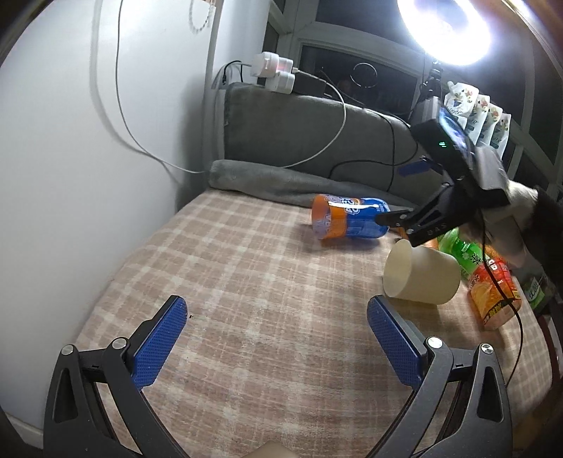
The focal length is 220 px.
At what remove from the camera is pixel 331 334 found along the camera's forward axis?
0.196 metres

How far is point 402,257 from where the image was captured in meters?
0.229

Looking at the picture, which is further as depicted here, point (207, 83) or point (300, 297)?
point (207, 83)

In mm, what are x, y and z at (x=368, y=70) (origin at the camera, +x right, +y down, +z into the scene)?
(469, -842, 804)

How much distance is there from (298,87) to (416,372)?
412 millimetres

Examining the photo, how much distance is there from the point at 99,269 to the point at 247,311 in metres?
0.214

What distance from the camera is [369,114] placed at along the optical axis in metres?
0.321

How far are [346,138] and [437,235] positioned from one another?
0.257 m

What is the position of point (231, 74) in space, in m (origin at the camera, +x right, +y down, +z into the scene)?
(-0.110, -0.383, 0.408)

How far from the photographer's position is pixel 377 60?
2.456 feet

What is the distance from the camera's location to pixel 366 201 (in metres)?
0.309

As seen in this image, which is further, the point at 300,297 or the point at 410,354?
the point at 300,297

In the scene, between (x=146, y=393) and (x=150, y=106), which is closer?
(x=146, y=393)

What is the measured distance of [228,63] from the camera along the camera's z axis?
359 mm

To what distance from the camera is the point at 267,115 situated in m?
0.362

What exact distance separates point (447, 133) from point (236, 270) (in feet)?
0.852

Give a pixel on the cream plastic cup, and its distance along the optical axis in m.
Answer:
(420, 277), 0.203 m

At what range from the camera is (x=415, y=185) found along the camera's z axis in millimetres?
363
